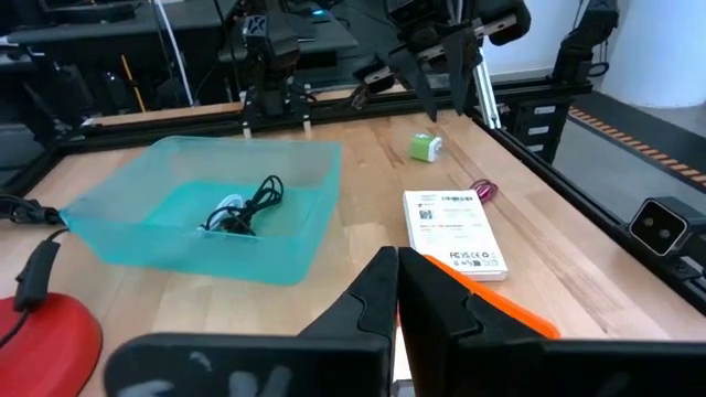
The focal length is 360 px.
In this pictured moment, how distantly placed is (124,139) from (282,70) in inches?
11.99

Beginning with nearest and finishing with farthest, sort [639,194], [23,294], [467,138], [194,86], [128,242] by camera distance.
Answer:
[23,294] < [128,242] < [467,138] < [194,86] < [639,194]

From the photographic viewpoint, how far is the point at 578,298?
324 mm

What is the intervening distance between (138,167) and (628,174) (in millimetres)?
2401

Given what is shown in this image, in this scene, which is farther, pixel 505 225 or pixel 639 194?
pixel 639 194

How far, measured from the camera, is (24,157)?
7.877 feet

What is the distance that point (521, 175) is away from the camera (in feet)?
1.640

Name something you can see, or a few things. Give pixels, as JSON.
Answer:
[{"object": "black coiled cable", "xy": [245, 210]}, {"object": "teal bin", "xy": [210, 215]}]

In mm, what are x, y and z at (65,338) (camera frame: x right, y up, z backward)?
(-228, -107, -277)

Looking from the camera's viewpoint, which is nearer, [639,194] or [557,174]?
[557,174]

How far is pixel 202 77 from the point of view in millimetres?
895

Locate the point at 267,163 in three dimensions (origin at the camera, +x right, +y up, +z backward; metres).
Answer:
(-0.120, 0.052, -0.481)

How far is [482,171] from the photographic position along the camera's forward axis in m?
0.511

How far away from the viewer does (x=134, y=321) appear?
1.047 ft

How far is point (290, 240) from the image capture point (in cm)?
31.0

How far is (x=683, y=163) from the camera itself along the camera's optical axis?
209.0 cm

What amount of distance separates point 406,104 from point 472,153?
0.661 ft

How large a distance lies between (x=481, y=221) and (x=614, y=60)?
3.494 m
